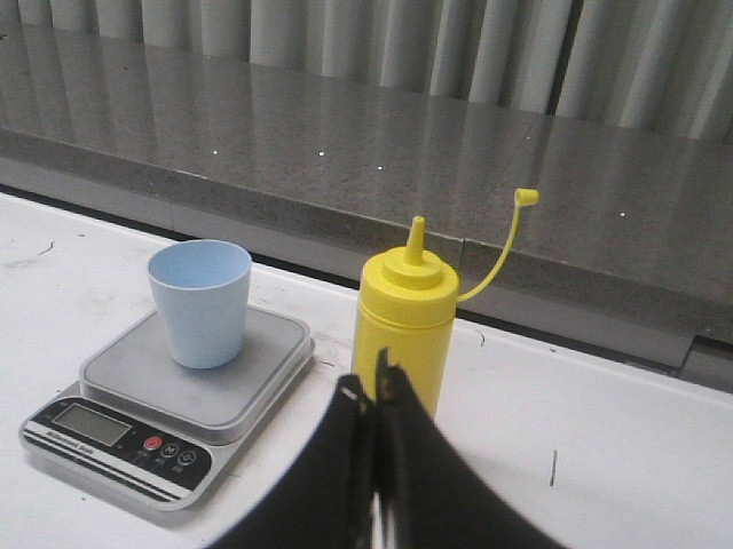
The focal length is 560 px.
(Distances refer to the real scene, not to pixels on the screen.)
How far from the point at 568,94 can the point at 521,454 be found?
2.590 ft

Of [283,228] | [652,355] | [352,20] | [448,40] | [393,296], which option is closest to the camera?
[393,296]

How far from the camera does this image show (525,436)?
1.526 ft

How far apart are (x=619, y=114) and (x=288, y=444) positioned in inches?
34.83

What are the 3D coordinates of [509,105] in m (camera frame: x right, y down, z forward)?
(0.287, -0.306, 1.113)

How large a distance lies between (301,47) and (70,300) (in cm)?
85.3

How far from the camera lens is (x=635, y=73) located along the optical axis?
98.4cm

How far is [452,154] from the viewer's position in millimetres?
800

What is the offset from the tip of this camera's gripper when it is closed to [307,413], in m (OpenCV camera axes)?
(-0.049, 0.093, 0.349)

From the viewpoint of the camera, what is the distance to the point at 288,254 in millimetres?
656

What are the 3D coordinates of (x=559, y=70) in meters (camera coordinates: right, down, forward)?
(0.360, -0.350, 1.040)

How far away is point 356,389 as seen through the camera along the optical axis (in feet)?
0.34

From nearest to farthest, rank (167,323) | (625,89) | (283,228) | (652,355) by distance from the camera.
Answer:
(167,323) → (652,355) → (283,228) → (625,89)

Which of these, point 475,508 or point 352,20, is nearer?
point 475,508

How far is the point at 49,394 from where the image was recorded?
0.46m

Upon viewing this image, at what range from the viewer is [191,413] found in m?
0.41

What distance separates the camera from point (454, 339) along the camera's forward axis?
57.5 centimetres

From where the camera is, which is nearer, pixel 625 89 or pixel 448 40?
pixel 625 89

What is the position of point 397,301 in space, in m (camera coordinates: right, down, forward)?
(0.021, 0.024, 0.341)

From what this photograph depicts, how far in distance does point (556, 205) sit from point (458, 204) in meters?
0.12

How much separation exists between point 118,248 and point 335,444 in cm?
66.0

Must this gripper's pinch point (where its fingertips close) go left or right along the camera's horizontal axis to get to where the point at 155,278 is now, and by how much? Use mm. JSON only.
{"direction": "left", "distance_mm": 150}

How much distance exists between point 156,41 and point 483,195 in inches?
39.33

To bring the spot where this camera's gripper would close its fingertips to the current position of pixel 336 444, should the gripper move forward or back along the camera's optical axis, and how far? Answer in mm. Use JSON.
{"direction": "back", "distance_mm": 32}

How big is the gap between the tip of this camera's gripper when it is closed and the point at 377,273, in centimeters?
24.0

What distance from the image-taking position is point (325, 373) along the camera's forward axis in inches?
20.13

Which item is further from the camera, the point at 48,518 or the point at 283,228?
the point at 283,228
